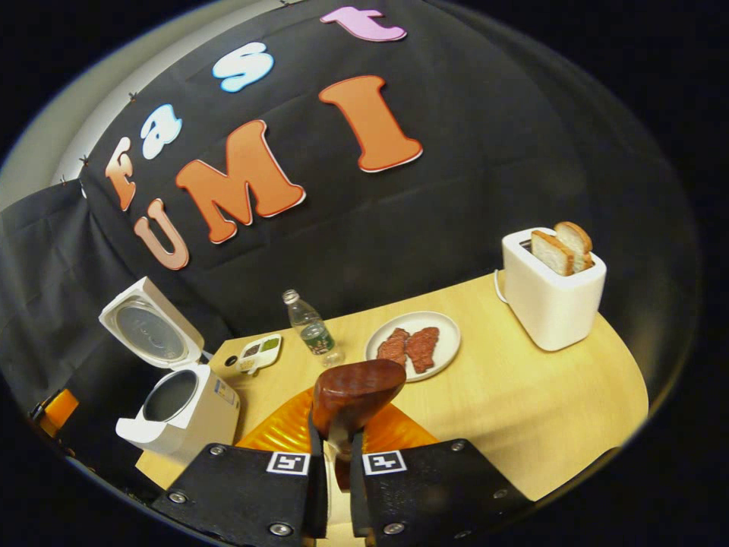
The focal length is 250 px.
What's the spatial distance between the spot at (318, 445) and the spot at (490, 323)? Measure in meters. No need to be exact.
Answer: around 0.47 m
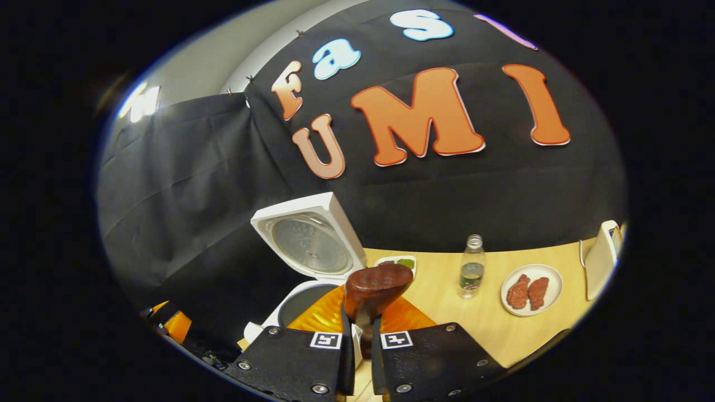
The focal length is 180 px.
What's the spatial distance between the spot at (432, 183) and the spot at (340, 195)? Measure in meters. No need to be exact.
Answer: around 0.40 m
